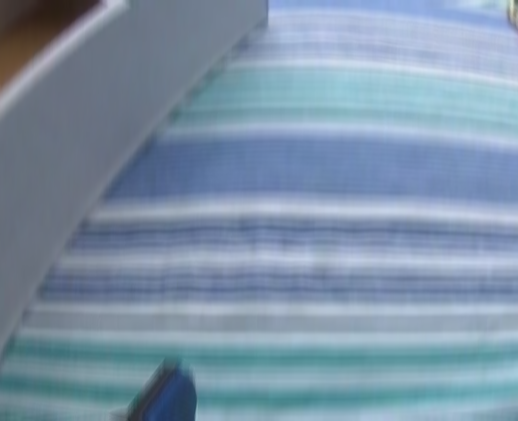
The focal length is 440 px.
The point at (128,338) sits 21.3 cm from the camera.
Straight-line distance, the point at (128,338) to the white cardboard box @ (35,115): 11.8 cm.
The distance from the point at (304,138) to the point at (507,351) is 17.5 cm.
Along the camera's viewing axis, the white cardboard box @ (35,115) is 19.5 cm out.
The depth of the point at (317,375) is 19.3 cm.
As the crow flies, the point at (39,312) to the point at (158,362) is 8.3 cm.
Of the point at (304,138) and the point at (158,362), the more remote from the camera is the point at (304,138).
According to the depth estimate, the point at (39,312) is 22.7 cm from the camera.
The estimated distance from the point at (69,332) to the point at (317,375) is 13.3 cm.
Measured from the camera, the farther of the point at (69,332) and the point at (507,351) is the point at (69,332).
